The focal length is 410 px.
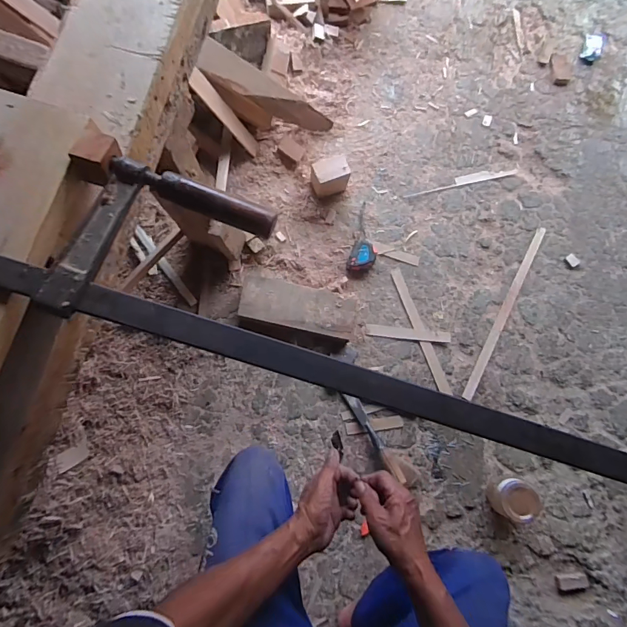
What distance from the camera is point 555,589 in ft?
3.405

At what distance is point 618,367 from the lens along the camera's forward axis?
1145 millimetres

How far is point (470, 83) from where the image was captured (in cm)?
131.3

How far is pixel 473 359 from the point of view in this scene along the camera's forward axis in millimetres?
1139

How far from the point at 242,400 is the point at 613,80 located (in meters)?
1.501

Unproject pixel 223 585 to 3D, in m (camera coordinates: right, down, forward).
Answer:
(-0.102, 0.307, 0.469)

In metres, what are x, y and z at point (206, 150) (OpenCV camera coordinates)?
(-0.303, -0.462, 1.173)

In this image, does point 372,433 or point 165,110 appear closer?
point 165,110

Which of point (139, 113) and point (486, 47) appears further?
point (486, 47)

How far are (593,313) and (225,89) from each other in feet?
3.865

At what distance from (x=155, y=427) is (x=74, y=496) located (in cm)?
22.0

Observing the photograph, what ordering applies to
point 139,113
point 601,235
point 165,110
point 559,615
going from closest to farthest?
point 139,113 → point 165,110 → point 559,615 → point 601,235

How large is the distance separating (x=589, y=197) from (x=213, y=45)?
113.9cm

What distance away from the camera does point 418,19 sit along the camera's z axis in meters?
1.349

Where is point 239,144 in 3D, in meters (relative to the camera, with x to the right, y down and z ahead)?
(-0.211, -0.485, 1.188)

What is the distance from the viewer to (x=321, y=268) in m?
1.187

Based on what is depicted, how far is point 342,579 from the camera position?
101.7 cm

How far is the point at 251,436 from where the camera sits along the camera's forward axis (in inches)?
43.04

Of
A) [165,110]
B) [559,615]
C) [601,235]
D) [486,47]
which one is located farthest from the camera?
[486,47]

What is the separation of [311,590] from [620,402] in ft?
3.128

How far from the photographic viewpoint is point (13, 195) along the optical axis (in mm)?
379

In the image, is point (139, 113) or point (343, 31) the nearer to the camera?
point (139, 113)

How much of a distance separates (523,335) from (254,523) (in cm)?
89.7
